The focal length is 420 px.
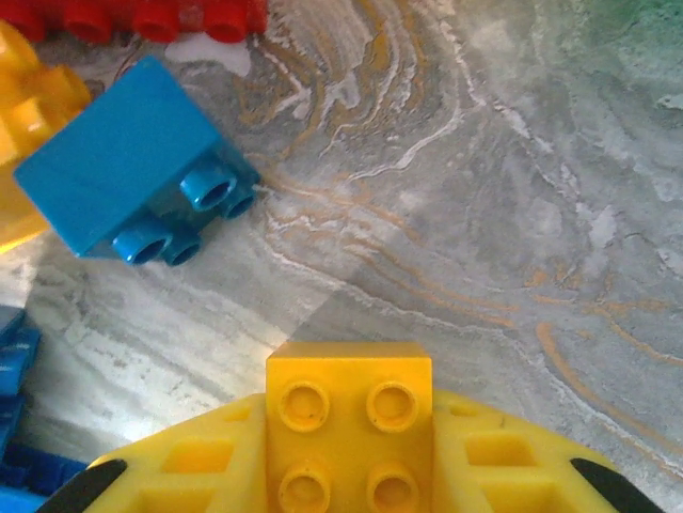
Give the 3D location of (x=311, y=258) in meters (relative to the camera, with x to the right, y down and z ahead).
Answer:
(-0.008, 0.000, 0.099)

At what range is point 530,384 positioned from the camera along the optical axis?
9.6 cm

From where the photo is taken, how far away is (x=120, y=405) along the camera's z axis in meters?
0.100

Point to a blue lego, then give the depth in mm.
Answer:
(134, 177), 69 mm

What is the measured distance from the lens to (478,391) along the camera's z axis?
0.097 meters

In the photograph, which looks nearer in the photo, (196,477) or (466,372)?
(196,477)

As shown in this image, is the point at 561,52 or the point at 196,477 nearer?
the point at 196,477

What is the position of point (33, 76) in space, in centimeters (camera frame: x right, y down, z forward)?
(-6.1, -3.6, 8.2)

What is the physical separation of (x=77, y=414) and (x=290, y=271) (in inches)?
2.45

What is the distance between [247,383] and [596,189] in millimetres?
94

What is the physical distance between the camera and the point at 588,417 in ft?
0.313

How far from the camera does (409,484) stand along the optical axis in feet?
0.219

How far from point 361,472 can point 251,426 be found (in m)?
0.021

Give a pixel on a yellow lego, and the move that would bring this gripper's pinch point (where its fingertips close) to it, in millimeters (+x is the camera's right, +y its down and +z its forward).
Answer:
[347,369], offset (0, -15, -19)

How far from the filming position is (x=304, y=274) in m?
0.099

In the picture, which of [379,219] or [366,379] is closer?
[366,379]

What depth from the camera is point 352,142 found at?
100 mm

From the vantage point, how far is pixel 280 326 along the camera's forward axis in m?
0.099
